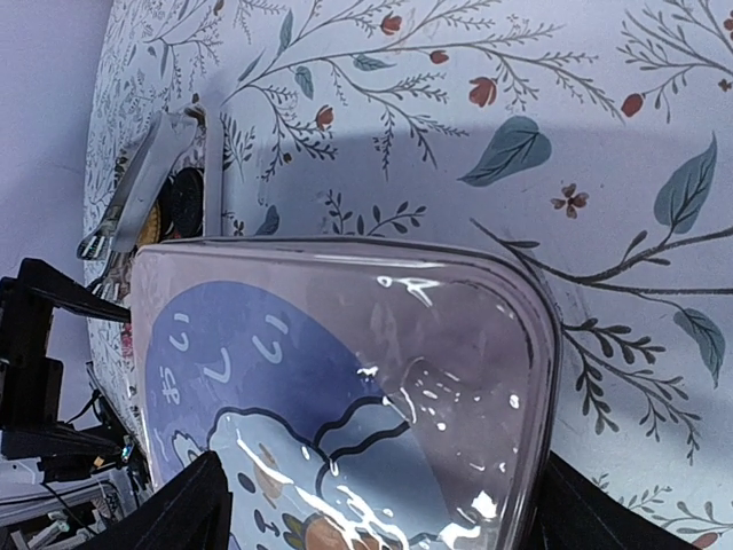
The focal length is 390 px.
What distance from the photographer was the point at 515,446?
0.08 m

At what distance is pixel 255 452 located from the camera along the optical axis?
0.12 meters

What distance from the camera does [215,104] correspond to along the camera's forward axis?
23.1cm

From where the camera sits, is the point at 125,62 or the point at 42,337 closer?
the point at 42,337

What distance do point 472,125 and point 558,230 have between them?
1.88 inches

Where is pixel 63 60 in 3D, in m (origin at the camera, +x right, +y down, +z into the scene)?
(-0.539, -0.376, 0.474)

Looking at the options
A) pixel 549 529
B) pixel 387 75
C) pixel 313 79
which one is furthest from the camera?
pixel 313 79

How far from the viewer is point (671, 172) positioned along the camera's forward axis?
0.292ft

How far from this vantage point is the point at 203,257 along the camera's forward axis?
125mm

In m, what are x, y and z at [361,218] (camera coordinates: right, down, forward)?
(-0.003, -0.023, 0.163)

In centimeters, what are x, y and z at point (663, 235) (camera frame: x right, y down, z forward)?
(8.8, -1.1, 9.3)

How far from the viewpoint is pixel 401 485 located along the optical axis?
90 mm

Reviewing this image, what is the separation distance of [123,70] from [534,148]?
0.49 m

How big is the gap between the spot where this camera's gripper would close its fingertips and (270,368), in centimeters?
4.2

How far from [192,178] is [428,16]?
0.556 ft

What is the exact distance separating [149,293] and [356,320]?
0.10m

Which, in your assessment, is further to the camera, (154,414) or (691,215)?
(154,414)

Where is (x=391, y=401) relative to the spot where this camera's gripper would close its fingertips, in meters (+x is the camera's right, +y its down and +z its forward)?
(0.004, -0.020, 0.001)

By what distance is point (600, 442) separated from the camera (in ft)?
0.35

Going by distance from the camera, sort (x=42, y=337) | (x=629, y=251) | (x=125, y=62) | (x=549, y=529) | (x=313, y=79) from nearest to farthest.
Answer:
1. (x=549, y=529)
2. (x=629, y=251)
3. (x=313, y=79)
4. (x=42, y=337)
5. (x=125, y=62)

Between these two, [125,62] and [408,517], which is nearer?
[408,517]

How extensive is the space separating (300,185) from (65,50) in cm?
67.9

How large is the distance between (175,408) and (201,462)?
0.234 feet

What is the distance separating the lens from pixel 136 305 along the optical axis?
15.9cm

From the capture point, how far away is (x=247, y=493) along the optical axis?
0.12m

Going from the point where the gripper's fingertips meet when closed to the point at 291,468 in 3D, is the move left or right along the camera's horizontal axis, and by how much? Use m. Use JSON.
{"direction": "left", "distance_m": 0.025}

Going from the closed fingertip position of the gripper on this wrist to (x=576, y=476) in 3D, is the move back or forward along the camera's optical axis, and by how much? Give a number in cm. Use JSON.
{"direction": "back", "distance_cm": 2.3}
